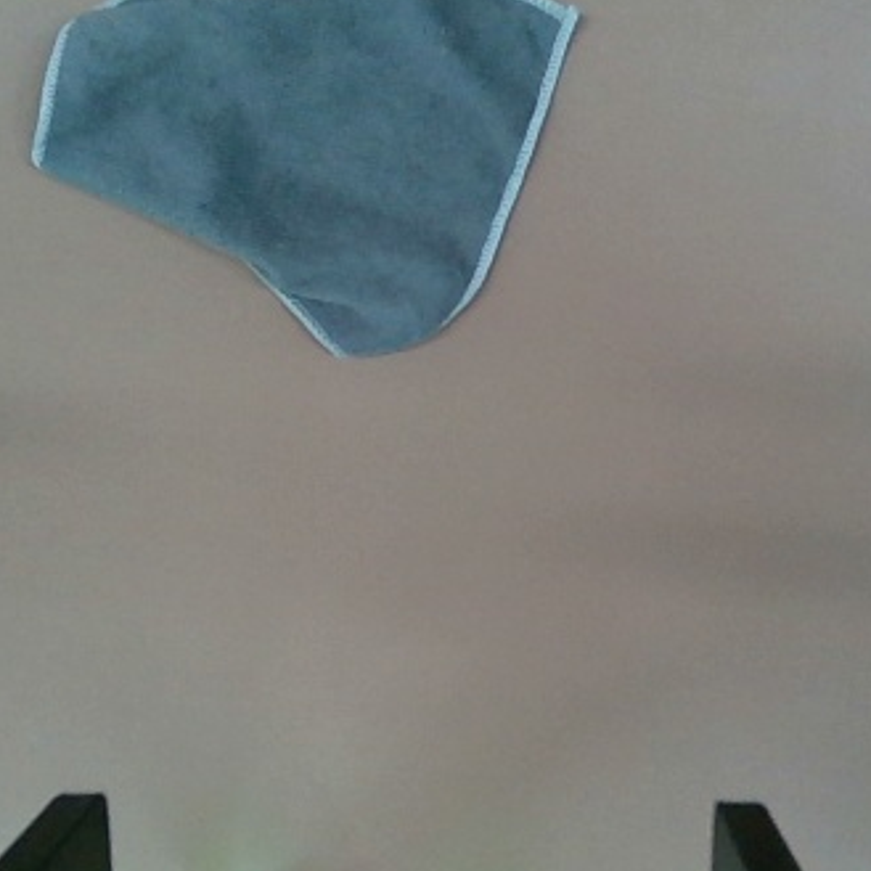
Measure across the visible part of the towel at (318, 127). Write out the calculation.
Real size: about 24.2 cm
Edge pixels: (63, 32), (511, 200)
Apparent size = sqrt((511 - 63)^2 + (200 - 32)^2) = 478 px
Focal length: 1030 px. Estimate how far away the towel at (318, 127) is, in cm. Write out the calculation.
Depth = focal length * real size / apparent size = 1030 * 24.2 / 478 = 52.1 cm
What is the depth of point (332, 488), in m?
0.603
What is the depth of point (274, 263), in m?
0.553
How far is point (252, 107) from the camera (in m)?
0.526
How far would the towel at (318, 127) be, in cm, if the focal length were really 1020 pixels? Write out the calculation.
Depth = focal length * real size / apparent size = 1020 * 24.2 / 478 = 51.6 cm
